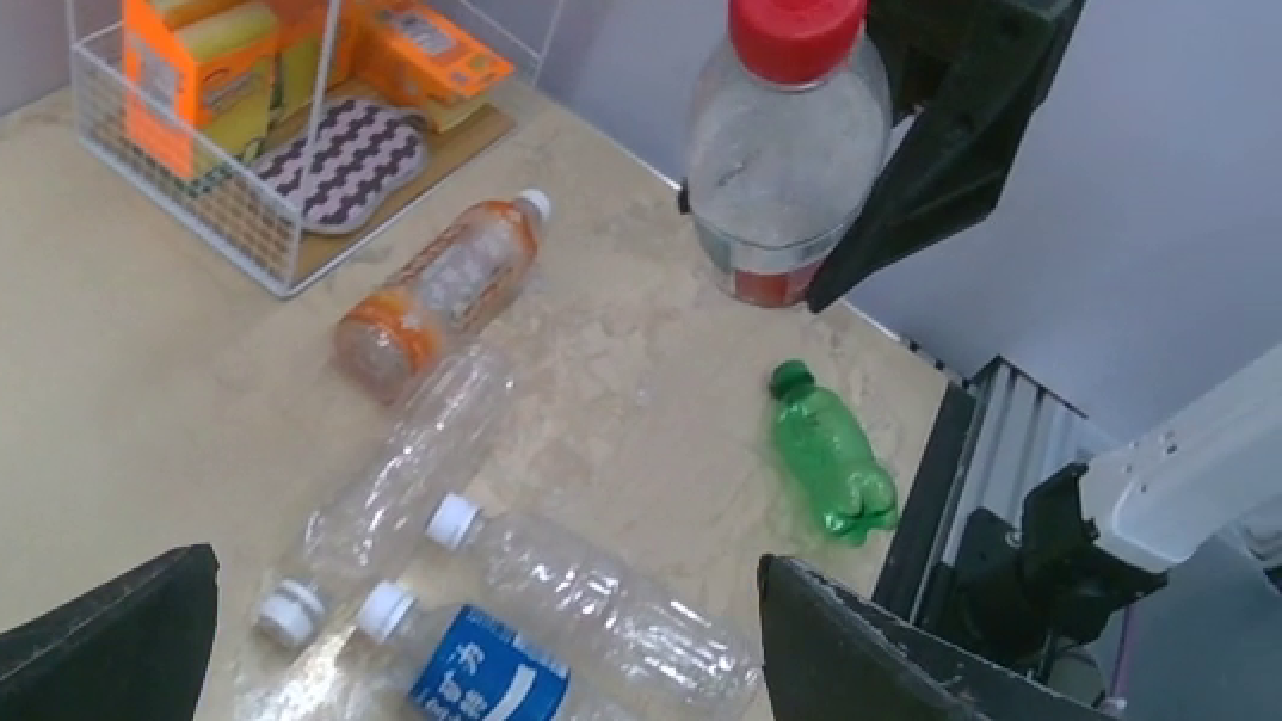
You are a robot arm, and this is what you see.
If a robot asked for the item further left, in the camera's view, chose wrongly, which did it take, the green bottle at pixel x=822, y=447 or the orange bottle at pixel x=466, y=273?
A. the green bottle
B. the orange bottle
A
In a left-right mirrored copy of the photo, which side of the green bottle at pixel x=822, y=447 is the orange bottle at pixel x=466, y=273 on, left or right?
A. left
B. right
B
